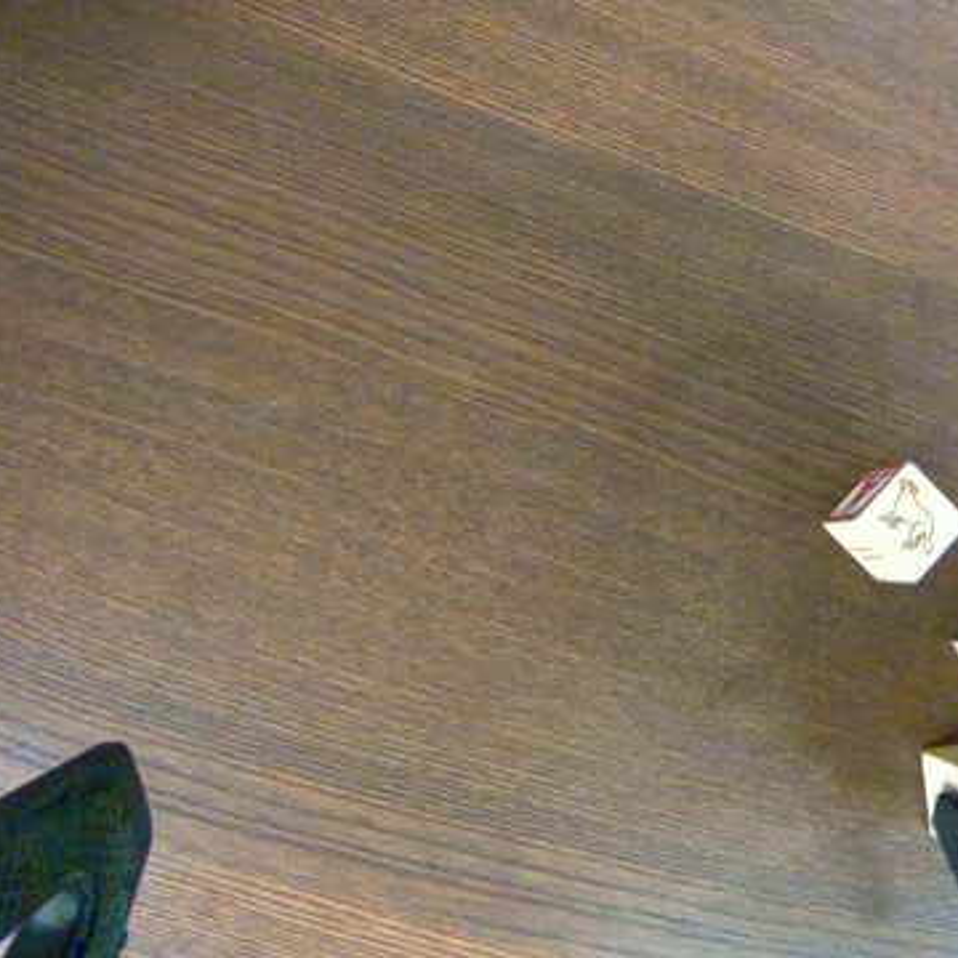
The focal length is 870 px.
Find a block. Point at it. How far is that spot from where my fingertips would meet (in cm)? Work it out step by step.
Where the fingertips would meet: pixel (568, 787), depth ≈ 9.5 cm
Block: pixel (898, 522), depth ≈ 29.3 cm
Ahead = object depth − fingertip depth = 29.3 − 9.5 = 19.8 cm
Right of the fingertips ≈ 11.0 cm
Down from the fingertips ≈ -2.0 cm
Straight-line distance = √(ahead² + right² + down²) = √(19.8² + 11.0² + (-2.0)²) = 22.7 cm
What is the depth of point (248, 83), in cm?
31.2
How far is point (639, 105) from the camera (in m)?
0.329
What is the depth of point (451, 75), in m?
0.321
